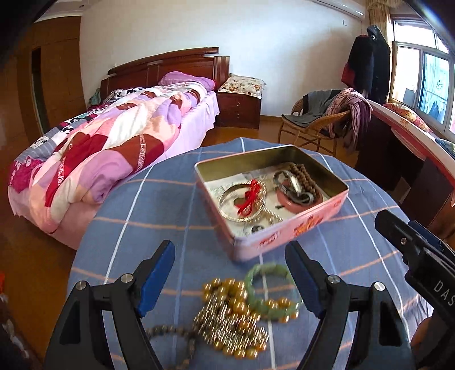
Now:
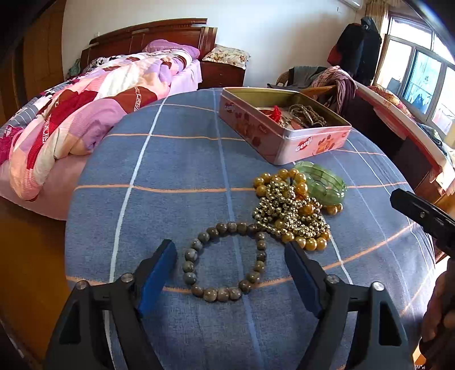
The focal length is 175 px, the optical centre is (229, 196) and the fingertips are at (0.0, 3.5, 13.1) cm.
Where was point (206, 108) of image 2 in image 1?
[185, 181]
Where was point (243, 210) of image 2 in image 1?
[187, 314]
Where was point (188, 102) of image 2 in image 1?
[169, 174]
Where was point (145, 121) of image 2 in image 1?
[126, 203]
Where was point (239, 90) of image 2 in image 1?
[216, 160]
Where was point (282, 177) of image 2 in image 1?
[225, 289]
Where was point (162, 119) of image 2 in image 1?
[140, 202]
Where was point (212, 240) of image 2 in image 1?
[155, 335]
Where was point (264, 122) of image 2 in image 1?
[221, 224]
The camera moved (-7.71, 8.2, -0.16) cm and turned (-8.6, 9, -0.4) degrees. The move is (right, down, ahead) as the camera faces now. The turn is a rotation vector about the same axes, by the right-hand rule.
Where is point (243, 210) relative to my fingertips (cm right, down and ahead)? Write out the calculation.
Same point in image 1: (187, 314)
Lens distortion: too large to triangulate
Depth ≈ 14.9 cm
Right of the camera = (x - centre x) · depth / focal length = (243 - 229) · 14.9 / 175 = 1.2 cm
Down from the camera = (y - centre y) · depth / focal length = (210 - 196) · 14.9 / 175 = 1.2 cm
From the fingertips = (right, down, depth) - fingertips = (1.2, 1.2, 14.9) - (0.0, 3.5, 13.1) = (1.2, -2.3, 1.8) cm
Is that point where the fingertips would close? no
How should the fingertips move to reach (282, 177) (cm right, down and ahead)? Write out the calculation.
Same point in image 1: (225, 289)
Lens distortion: significant, but it mostly cancels in the depth
Without the rotation = (225, 289) rotated by (8.6, -9, 0.4) degrees = (198, 259)
Parallax in x = 198 - 282 = -84 px
Pixels from centre = 198 - 229 = -31 px
Depth = (focal length · move right - pixels from centre · move ahead) / parallax = (175 · (-7.71) - (-31) · (-0.16)) / (-84) = (-1349.25 - 4.96) / (-84) = -1354.21 / (-84) = 16.1 cm
Right of the camera ≈ 5.1 cm
Down from the camera ≈ -1.8 cm
From the fingertips = (right, down, depth) - fingertips = (5.1, -1.8, 16.1) - (0.0, 3.5, 13.1) = (5.1, -5.3, 3.0) cm
Is that point where the fingertips would close? no
